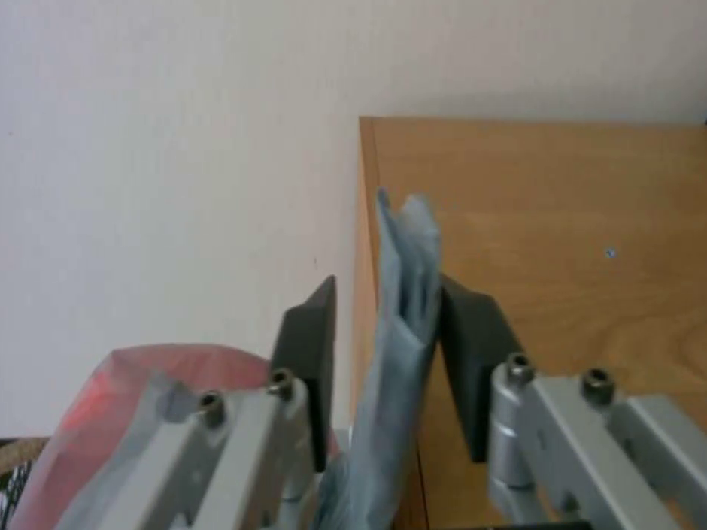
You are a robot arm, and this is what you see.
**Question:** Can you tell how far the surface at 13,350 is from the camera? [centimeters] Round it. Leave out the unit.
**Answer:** 50

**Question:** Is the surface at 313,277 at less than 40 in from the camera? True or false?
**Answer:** true

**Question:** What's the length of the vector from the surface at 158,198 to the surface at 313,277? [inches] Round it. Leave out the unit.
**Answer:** 8

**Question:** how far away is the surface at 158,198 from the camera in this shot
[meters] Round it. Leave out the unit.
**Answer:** 0.42

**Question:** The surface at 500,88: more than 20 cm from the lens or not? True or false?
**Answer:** true

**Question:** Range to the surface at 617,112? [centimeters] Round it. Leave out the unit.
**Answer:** 42

